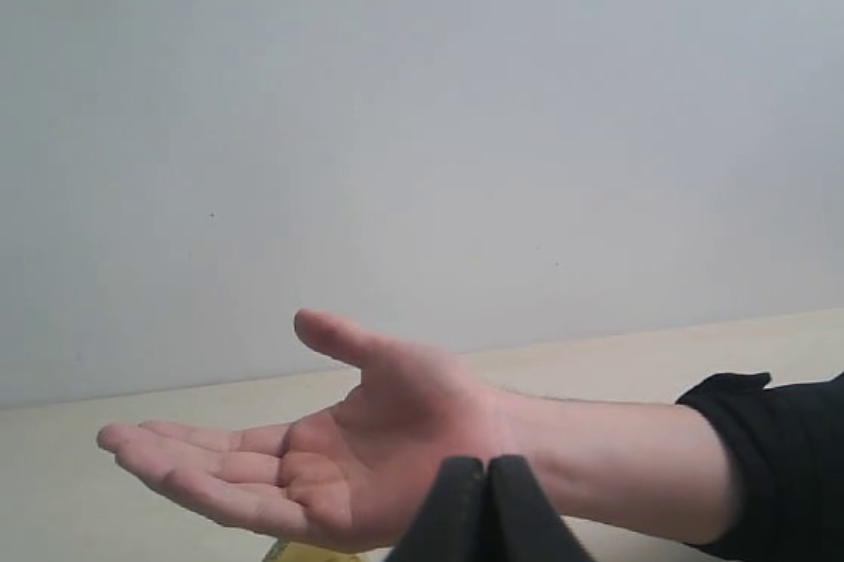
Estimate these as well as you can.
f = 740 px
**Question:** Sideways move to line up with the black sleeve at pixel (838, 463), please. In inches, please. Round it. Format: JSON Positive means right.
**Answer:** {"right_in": 6}

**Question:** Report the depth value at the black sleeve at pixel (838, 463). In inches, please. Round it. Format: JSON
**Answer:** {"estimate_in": 12}

